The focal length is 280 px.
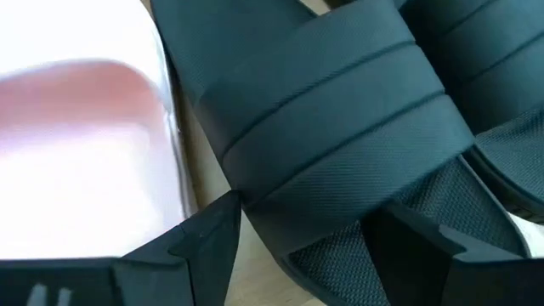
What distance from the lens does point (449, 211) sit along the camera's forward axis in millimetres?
112

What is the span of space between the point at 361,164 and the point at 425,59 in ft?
0.152

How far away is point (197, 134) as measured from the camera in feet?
0.499

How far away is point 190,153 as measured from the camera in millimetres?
149

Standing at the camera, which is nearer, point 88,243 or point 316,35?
point 316,35

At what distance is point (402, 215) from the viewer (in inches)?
3.16

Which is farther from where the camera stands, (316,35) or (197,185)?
(197,185)

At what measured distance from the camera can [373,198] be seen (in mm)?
87

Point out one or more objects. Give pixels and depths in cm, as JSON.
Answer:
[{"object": "pink slide", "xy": [76, 127], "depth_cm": 13.1}]

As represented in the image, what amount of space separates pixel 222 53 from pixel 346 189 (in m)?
0.074

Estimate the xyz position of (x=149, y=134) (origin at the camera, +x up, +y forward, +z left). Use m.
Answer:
(0.009, 0.128, 0.060)

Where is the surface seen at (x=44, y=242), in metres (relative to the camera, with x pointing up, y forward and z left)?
(-0.037, 0.112, 0.096)

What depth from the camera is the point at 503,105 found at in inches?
4.30

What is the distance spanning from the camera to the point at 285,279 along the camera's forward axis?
0.126m

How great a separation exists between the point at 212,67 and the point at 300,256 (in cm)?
8.2

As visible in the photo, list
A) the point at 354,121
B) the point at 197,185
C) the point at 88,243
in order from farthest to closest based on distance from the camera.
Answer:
the point at 197,185 → the point at 88,243 → the point at 354,121

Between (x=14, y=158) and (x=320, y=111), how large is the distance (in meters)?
0.139

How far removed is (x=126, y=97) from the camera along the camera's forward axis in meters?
0.130
